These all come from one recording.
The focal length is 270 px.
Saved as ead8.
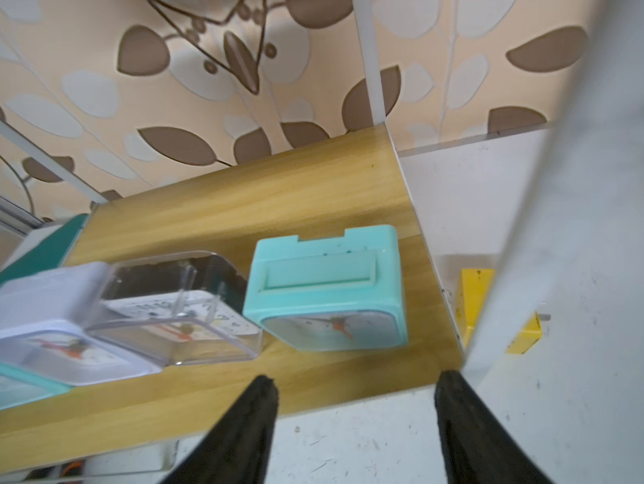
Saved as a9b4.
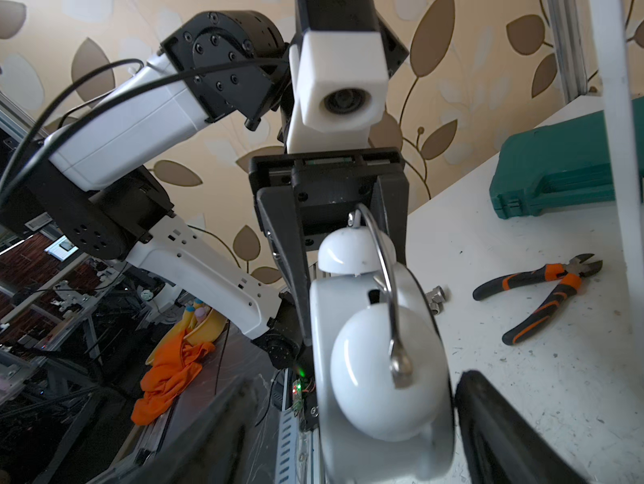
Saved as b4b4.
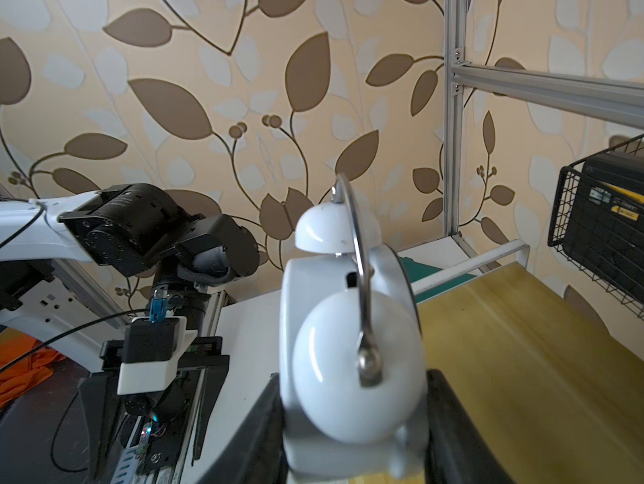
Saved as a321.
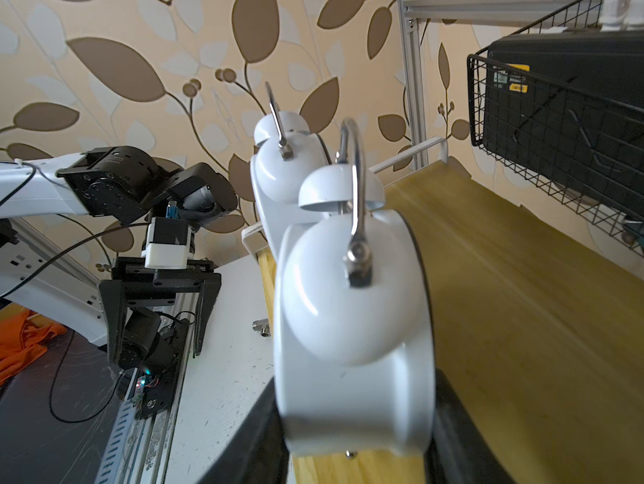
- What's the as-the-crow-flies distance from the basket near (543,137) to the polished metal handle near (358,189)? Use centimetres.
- 21 cm
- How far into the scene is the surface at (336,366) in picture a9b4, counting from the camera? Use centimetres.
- 9 cm
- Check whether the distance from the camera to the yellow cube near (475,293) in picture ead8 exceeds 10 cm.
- yes
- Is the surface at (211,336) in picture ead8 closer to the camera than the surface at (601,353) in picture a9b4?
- yes
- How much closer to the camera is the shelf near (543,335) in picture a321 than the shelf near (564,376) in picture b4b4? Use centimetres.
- 3 cm
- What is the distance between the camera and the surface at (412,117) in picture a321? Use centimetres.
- 75 cm
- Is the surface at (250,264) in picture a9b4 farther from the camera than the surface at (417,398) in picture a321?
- yes
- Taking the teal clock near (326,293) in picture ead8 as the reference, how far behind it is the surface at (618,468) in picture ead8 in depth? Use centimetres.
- 9 cm
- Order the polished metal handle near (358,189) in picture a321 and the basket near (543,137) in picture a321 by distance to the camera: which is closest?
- the polished metal handle
